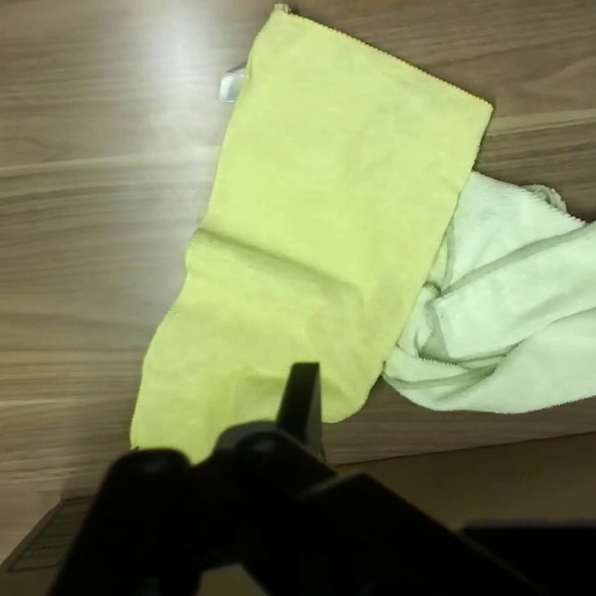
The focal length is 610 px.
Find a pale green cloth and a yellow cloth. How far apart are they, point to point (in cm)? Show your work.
Pale green cloth: pixel (564, 303), depth ≈ 41.4 cm
Yellow cloth: pixel (354, 133), depth ≈ 39.4 cm
Offset in the image plane ≈ 18.0 cm
Depth offset = 41.4 - 39.4 = 2.0 cm
Straight-line distance = √(offset in the image plane² + depth offset²) = √(18.0² + 2.0²) = 18.1 cm
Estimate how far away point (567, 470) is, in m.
0.424
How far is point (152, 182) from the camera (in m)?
0.422
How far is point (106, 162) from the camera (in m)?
0.419
